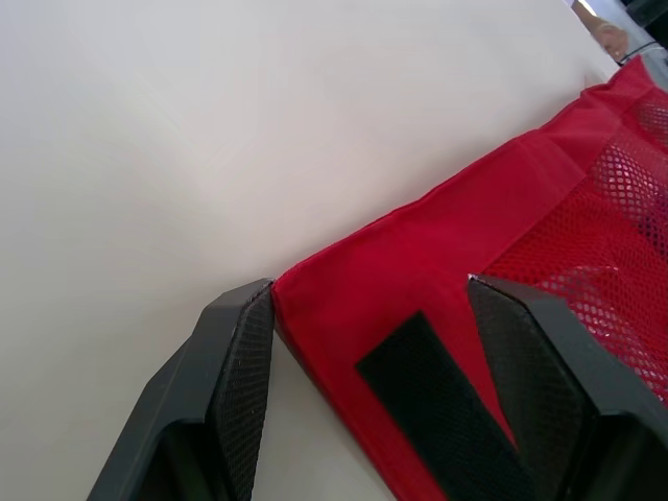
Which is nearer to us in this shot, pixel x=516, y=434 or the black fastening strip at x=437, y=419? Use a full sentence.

Weighing pixel x=516, y=434 against the black fastening strip at x=437, y=419 for camera distance, the nearer is pixel x=516, y=434.

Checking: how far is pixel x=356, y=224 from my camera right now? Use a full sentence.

Seen from the camera, pixel x=356, y=224 lies at a depth of 12.1 cm.

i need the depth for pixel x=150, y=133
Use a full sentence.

The picture puts pixel x=150, y=133 at a depth of 10.8 cm.

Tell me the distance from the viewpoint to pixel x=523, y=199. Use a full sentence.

From the lens, pixel x=523, y=199 is about 15.5 cm away.

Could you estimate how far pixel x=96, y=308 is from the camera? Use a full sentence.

From the lens, pixel x=96, y=308 is about 8.5 cm away.

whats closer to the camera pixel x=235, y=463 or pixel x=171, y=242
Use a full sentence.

Depth-wise, of pixel x=235, y=463 and pixel x=171, y=242, the nearer is pixel x=235, y=463.

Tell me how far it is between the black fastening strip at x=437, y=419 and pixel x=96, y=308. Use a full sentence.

The black fastening strip at x=437, y=419 and pixel x=96, y=308 sit about 8.2 cm from each other.

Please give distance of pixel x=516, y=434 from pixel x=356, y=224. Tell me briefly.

Straight-line distance, pixel x=516, y=434 to pixel x=356, y=224: 6.7 cm.

